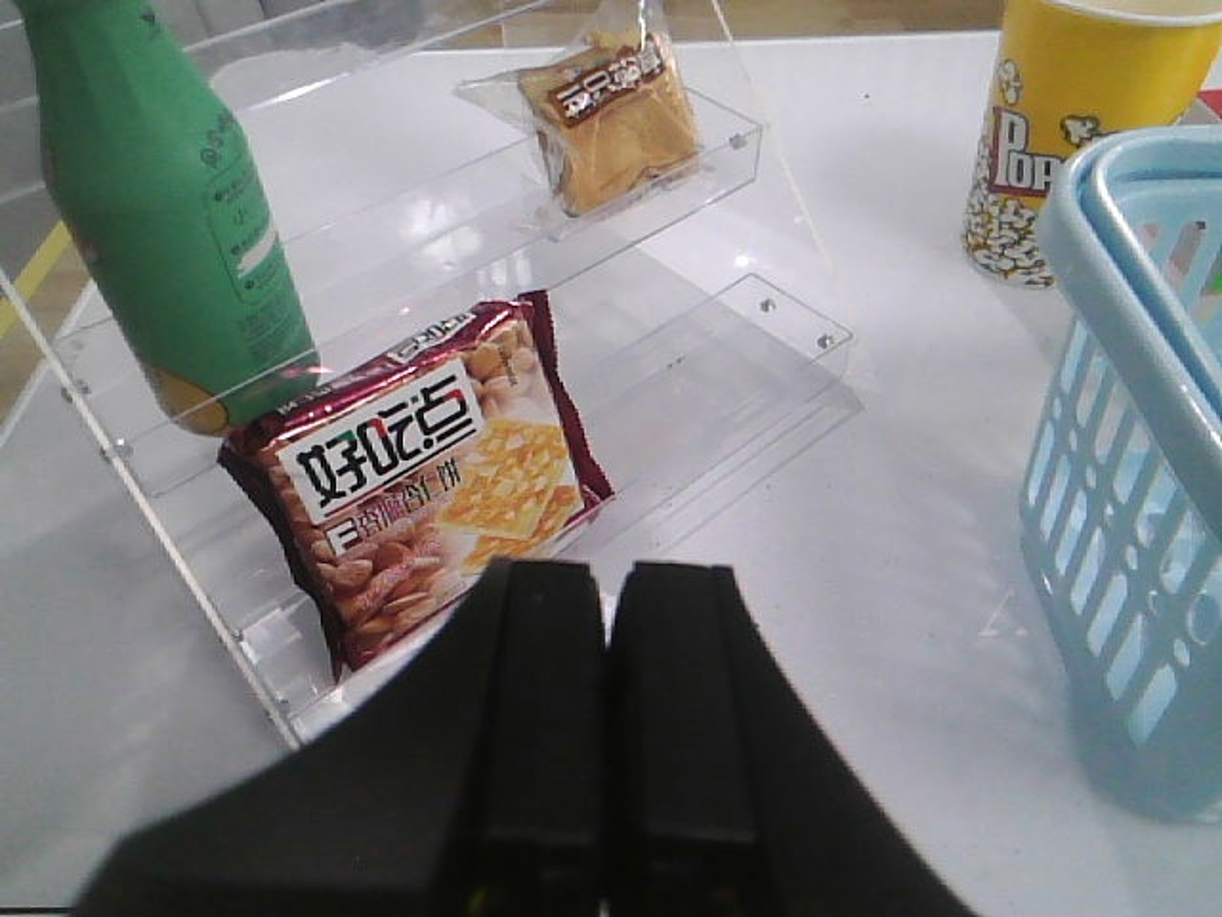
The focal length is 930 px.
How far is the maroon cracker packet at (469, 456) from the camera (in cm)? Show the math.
Physical size ≈ 13.6 cm
Opposite edges: (287, 556), (570, 401)
Size in the image = √((570 - 287)² + (556 - 401)²) = 323 px
Depth = focal length · physical size / size in the image = 930 · 13.6 / 323 = 39.2 cm
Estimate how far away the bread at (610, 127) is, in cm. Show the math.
Physical size ≈ 7.2 cm
Opposite edges: (565, 54), (646, 186)
Size in the image = √((646 - 565)² + (186 - 54)²) = 155 px
Depth = focal length · physical size / size in the image = 930 · 7.2 / 155 = 43.2 cm
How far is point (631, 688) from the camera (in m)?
0.089
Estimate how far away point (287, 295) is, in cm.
36.5
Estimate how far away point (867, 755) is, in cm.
38.3
